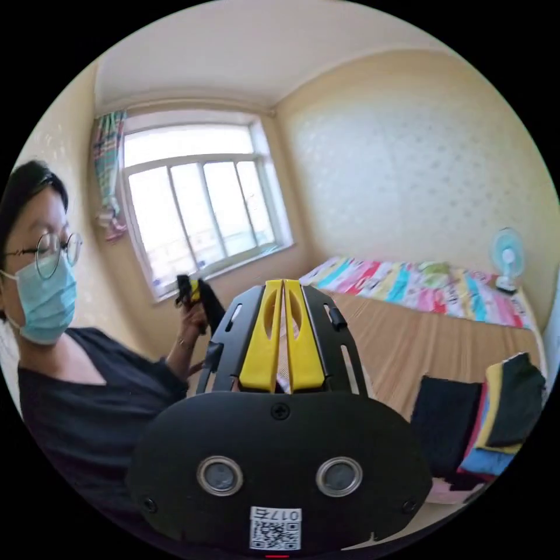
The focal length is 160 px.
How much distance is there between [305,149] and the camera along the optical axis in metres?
1.736

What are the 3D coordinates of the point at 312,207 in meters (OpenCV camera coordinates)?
(0.448, -1.119, 2.162)

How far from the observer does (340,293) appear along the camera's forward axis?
139.7 cm

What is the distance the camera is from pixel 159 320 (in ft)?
5.201

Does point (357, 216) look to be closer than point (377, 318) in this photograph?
No

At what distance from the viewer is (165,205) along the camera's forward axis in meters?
1.524

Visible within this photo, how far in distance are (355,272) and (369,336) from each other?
95.4 centimetres

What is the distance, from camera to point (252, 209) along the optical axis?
2.151 meters

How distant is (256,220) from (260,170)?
797mm

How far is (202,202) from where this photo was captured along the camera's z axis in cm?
177.0

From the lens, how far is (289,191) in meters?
2.161

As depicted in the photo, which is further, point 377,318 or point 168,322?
point 168,322

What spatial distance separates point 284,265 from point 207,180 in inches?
62.93

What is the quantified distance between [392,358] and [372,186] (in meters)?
1.680

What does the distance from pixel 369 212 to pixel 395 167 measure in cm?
58.7

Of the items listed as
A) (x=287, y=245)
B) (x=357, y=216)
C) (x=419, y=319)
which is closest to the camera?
(x=419, y=319)

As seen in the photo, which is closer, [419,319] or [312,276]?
[419,319]

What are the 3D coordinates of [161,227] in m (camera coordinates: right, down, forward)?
(-1.423, -0.694, 1.549)

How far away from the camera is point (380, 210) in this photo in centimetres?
148.1

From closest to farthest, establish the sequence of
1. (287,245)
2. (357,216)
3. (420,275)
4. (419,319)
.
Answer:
(419,319) < (420,275) < (357,216) < (287,245)

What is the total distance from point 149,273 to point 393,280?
102.23 inches

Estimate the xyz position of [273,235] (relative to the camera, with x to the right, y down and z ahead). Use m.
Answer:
(-0.122, -0.772, 2.418)

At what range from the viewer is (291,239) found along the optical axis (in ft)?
7.691
